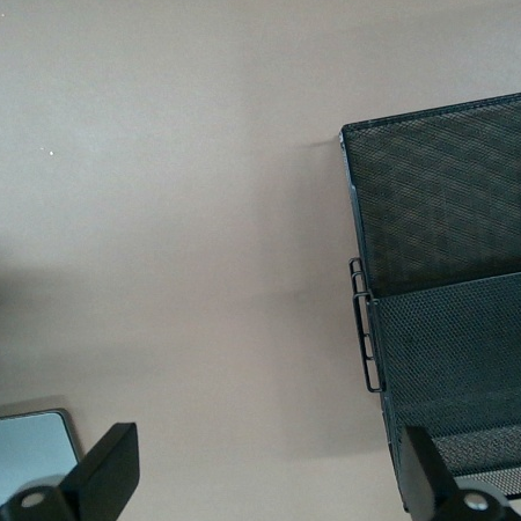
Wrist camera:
1. relative position of the basket at (511,271) wrt fingertips in gripper coords
In mm, please. A rough figure will do. Digits only. Positive means left and down and forward.
-170, -41, +179
